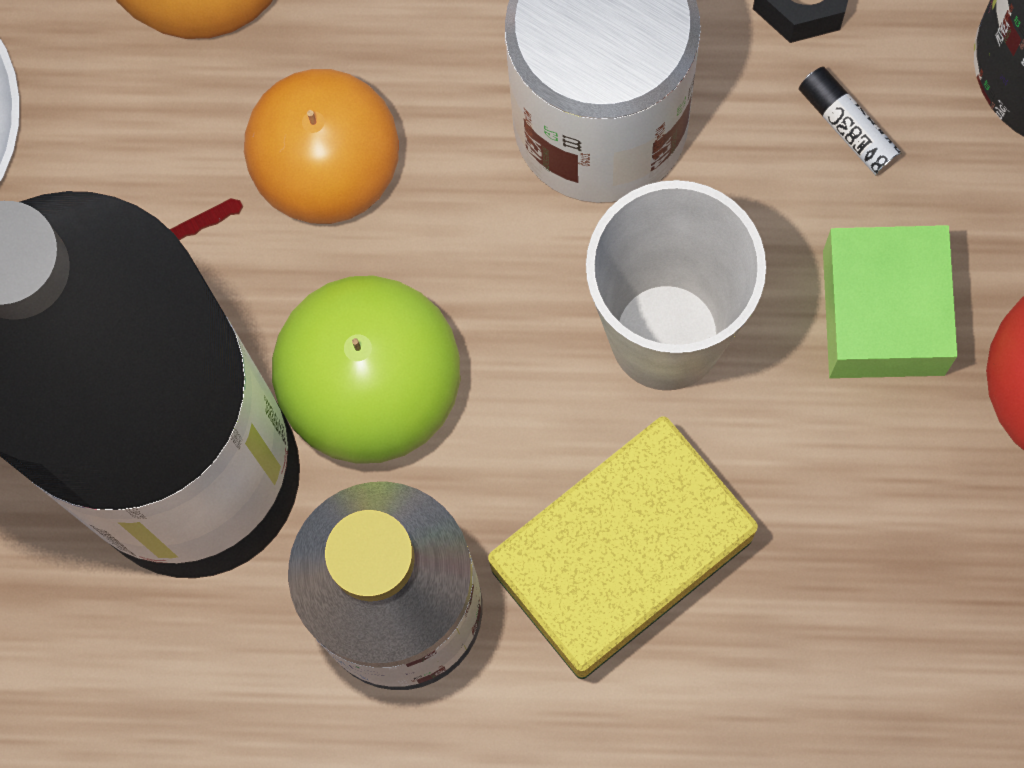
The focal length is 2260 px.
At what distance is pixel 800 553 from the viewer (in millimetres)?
911

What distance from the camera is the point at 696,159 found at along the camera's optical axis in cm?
95.1

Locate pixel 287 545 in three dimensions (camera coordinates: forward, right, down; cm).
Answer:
(91.8, -9.1, 6.6)

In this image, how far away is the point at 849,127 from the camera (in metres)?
0.939

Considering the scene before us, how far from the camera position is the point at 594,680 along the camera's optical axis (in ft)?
2.958

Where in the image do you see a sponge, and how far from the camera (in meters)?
[622,547], 0.880 meters

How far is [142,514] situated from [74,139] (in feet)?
0.802

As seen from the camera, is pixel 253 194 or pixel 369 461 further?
pixel 253 194

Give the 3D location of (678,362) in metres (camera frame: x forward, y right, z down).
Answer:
(0.852, 0.063, -0.008)

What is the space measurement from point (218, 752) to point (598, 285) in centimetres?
24.3

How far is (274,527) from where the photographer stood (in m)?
0.907

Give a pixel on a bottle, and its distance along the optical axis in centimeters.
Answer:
(135, 389), 67.9 centimeters

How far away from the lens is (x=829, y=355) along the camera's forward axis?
92.4cm

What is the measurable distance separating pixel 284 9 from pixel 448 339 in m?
0.184

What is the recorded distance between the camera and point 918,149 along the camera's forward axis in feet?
3.115

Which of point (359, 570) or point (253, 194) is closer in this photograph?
point (359, 570)

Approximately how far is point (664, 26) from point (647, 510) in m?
0.187

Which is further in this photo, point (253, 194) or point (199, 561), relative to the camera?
point (253, 194)

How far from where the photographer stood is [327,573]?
2.612 ft
